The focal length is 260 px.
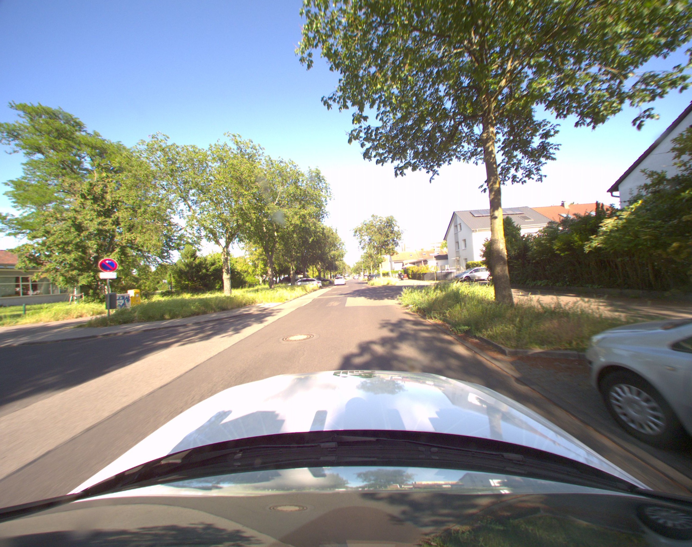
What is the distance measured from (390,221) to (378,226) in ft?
5.55

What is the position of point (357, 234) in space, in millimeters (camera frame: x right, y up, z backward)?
(910, 4963, -35220)

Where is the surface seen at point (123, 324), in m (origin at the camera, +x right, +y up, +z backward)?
(-9.52, -2.17, -10.83)

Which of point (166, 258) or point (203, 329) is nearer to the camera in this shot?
point (203, 329)

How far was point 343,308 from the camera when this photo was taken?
11876mm

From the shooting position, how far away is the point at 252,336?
6.98 metres

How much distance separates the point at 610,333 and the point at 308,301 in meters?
15.2

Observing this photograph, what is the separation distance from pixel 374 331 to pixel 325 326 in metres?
1.61

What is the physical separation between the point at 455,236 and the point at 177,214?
124 ft

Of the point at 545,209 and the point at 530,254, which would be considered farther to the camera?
the point at 545,209

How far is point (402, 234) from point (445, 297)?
2753 cm

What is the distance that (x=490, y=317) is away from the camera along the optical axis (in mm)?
5984

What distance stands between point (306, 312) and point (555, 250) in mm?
11550

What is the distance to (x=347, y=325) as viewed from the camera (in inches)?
302

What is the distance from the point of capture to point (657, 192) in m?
8.50

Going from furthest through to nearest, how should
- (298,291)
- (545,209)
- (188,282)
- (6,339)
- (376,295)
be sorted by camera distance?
(545,209) → (188,282) → (298,291) → (376,295) → (6,339)

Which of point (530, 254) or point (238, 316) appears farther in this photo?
point (530, 254)

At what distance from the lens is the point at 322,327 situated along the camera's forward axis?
24.8 ft

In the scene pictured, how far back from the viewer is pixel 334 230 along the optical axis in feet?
141

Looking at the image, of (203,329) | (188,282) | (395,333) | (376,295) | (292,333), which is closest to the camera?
(395,333)

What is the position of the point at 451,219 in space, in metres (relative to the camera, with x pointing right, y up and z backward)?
(15.98, 8.22, -41.26)

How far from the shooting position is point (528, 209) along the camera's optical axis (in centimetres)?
3827

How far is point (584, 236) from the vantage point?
10209 millimetres
